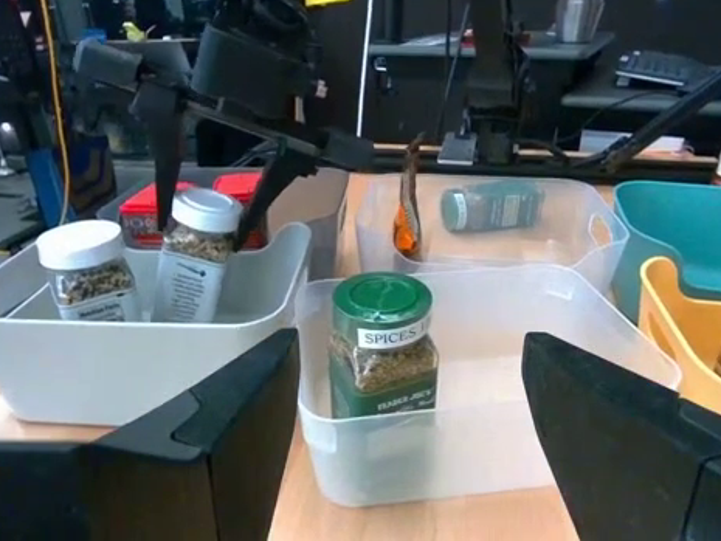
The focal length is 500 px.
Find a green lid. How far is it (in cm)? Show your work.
Pixel: (382, 298)
Edges: (334, 311), (428, 290)
Size in the image = √((428 − 334)² + (311 − 290)²) = 96 px
True size ≈ 4.4 cm
Depth = focal length × true size / size in the image = 500 × 4.4 / 96 = 22.9 cm
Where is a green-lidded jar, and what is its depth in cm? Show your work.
Pixel: (382, 348)
Edges: (376, 274), (387, 413)
Size in the image = √((387 − 376)² + (413 − 274)²) = 139 px
True size ≈ 6.4 cm
Depth = focal length × true size / size in the image = 500 × 6.4 / 139 = 23.0 cm
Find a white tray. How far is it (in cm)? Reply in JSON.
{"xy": [86, 372], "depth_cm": 27.7}
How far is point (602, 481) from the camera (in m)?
0.08
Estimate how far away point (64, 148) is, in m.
2.29
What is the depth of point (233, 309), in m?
0.39
